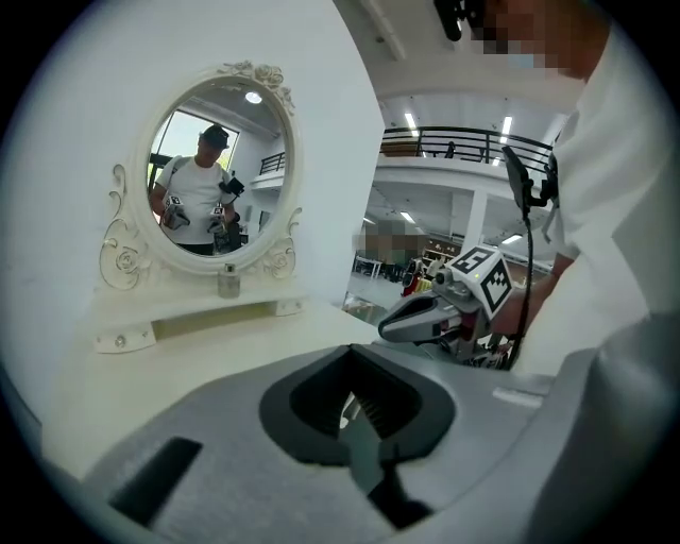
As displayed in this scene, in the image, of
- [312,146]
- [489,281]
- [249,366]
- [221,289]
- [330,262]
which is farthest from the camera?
[330,262]

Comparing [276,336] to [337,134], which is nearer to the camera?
[276,336]

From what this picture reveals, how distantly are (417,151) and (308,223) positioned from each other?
3314 millimetres

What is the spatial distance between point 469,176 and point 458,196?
513 mm

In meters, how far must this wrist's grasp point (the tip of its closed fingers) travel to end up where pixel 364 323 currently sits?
0.636

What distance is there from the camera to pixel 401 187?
10.382ft

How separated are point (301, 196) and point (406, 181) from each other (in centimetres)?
281.9

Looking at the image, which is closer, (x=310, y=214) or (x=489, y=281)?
(x=489, y=281)

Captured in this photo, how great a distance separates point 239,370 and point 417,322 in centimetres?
40.3

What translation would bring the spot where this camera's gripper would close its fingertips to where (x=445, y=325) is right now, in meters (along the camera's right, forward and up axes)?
(0.132, 0.080, -0.020)

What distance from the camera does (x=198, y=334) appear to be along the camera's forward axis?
0.354 metres

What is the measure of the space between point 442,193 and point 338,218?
9.876 feet

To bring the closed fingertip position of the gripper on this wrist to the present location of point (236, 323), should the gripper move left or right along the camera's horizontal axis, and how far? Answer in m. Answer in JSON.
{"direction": "left", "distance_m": 0.359}

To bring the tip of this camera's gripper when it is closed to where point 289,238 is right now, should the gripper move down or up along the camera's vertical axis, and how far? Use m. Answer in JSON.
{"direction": "up", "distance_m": 0.190}

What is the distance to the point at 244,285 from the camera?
0.539 metres

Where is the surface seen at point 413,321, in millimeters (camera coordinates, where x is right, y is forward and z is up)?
(96, 200, -67)

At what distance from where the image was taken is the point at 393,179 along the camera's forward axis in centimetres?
282.6

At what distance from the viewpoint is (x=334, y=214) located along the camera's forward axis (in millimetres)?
879

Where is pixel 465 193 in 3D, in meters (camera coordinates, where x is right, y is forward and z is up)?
(2.173, 2.258, 1.369)

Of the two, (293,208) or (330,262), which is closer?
(293,208)

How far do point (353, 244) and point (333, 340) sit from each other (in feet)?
2.515

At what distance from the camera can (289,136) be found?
48.6cm

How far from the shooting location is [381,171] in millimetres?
2939

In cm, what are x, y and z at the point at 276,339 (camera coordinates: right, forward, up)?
(-20.6, 46.4, -21.5)

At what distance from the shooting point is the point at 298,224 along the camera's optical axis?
0.654 meters

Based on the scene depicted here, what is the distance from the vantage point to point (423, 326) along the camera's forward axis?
0.194m

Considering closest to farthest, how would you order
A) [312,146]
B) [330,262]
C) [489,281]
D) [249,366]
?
[489,281] → [249,366] → [312,146] → [330,262]
